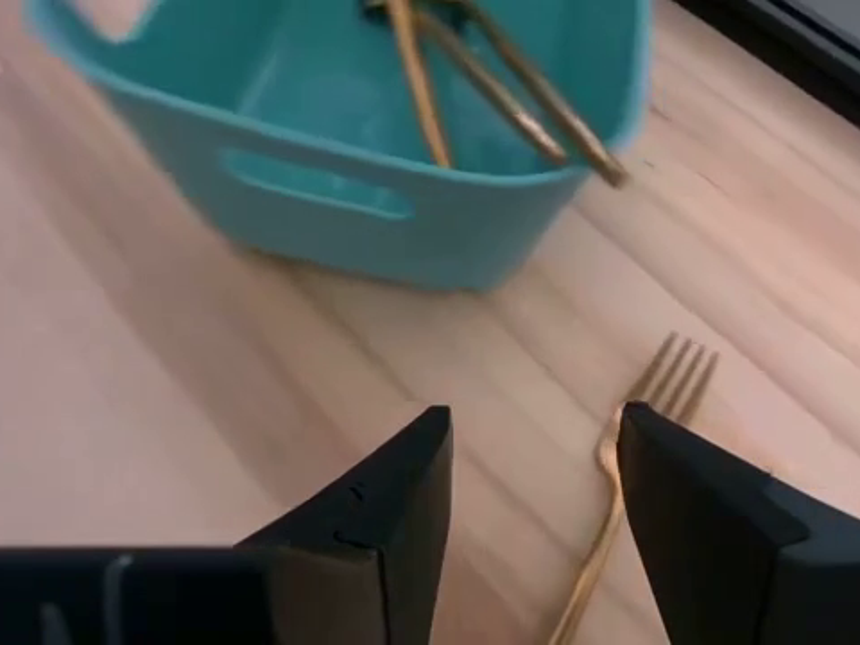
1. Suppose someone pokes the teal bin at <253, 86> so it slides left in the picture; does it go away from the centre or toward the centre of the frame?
Away from the centre.
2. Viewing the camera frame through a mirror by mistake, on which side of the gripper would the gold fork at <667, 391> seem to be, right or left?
Left.
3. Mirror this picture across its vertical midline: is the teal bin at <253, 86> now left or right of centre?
Right.
